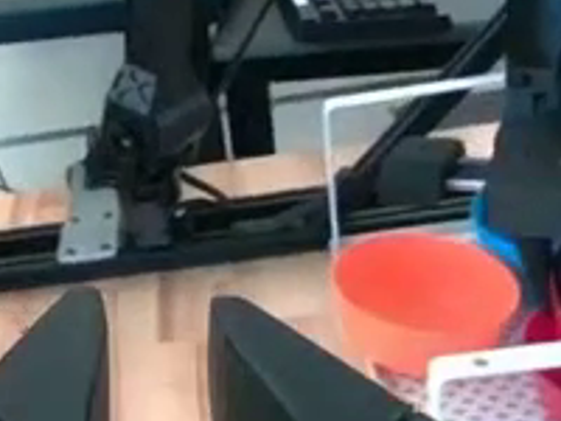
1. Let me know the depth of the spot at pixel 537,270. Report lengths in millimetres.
559 millimetres
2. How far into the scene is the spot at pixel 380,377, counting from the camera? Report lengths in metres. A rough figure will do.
0.64 metres
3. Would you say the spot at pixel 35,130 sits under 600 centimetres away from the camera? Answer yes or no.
yes
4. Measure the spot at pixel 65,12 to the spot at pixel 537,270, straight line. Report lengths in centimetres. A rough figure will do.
67 centimetres
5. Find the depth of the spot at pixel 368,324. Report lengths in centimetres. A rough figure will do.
63 centimetres
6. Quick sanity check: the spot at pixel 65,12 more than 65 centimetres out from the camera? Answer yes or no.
yes
